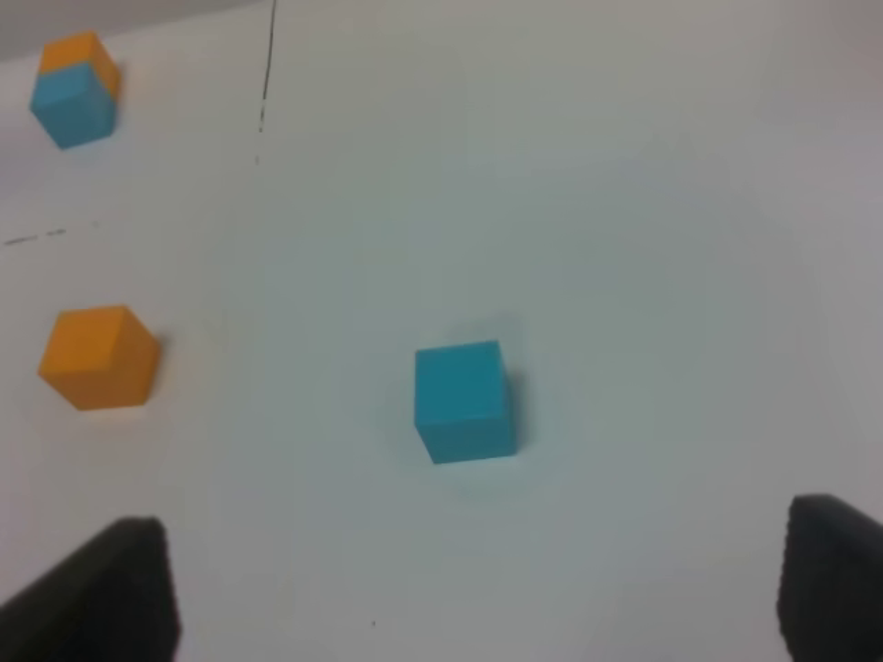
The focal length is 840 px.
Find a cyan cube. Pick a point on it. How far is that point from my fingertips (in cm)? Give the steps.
Where the fingertips would meet: pixel (461, 541), depth: about 12.0 cm
Cyan cube: pixel (465, 400), depth: about 37.2 cm
Ahead = object depth - fingertip depth = 37.2 - 12.0 = 25.2 cm
Right of the fingertips: about 0.7 cm
Down from the fingertips: about 0.1 cm
Distance = sqrt(ahead^2 + right^2 + down^2) = sqrt(25.2^2 + 0.7^2 + 0.1^2) = 25.2 cm
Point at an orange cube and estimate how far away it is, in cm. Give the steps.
Location: (97, 359)
Edges: (95, 308), (104, 409)
Span in the image = sqrt((104 - 95)^2 + (409 - 308)^2) = 101 px
True span: about 5.4 cm
Distance from the camera = focal length * true span / span in the image = 840 * 5.4 / 101 = 44.9 cm
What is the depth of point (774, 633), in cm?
33.1
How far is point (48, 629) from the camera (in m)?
0.088
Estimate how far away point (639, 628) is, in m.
0.342
